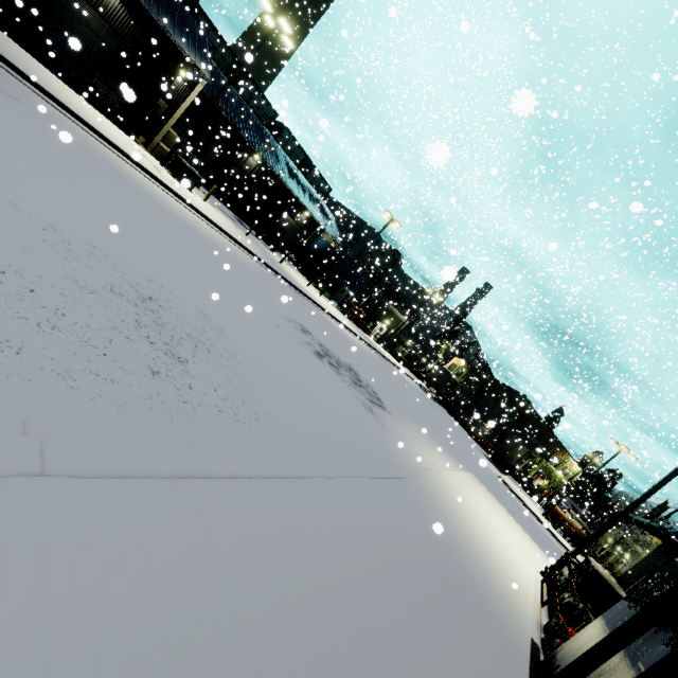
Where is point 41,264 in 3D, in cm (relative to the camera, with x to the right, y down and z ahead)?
(-409, -103, 466)

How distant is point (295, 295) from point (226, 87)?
11772mm

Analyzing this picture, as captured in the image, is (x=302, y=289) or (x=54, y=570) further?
(x=302, y=289)

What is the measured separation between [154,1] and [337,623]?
89.0 ft

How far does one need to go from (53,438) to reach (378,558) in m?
4.29

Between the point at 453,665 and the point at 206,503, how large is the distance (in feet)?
12.7

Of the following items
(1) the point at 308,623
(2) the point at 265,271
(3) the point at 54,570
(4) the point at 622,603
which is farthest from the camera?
(2) the point at 265,271

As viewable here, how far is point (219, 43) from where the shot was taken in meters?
31.2

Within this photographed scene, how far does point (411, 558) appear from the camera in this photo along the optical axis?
565 centimetres

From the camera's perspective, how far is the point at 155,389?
4.45m

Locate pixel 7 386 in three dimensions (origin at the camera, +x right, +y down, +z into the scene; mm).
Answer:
(-2920, 416, 2990)

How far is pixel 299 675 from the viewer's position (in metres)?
2.69

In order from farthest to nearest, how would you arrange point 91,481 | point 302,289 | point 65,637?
point 302,289 → point 91,481 → point 65,637

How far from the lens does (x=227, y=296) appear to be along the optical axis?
33.6ft

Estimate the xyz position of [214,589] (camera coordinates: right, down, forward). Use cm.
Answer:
(-99, 200, 271)

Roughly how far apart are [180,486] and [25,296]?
2.98 meters

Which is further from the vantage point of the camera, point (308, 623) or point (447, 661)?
point (447, 661)

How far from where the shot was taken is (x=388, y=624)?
394 cm

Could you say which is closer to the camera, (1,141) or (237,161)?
(1,141)

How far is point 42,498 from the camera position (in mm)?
2285

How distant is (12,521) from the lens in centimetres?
207

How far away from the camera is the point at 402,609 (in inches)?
172

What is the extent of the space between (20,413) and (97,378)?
97cm
